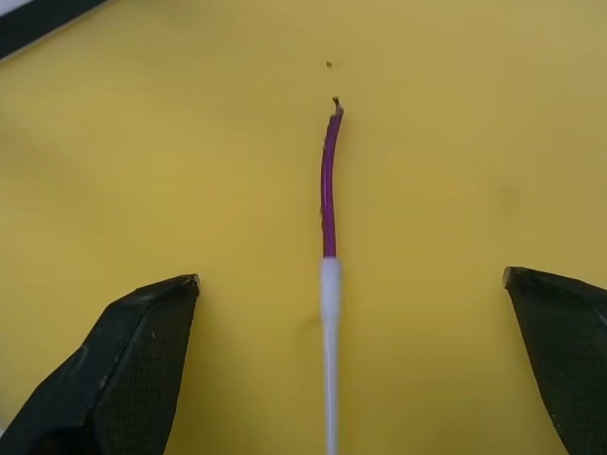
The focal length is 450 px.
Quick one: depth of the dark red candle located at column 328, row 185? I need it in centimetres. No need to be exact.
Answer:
approx. 11 centimetres
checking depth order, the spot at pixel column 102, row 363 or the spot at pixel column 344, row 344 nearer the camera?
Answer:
the spot at pixel column 102, row 363
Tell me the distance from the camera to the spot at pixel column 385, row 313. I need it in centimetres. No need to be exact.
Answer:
approx. 10 centimetres
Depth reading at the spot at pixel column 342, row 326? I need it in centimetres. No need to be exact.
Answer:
approx. 10 centimetres
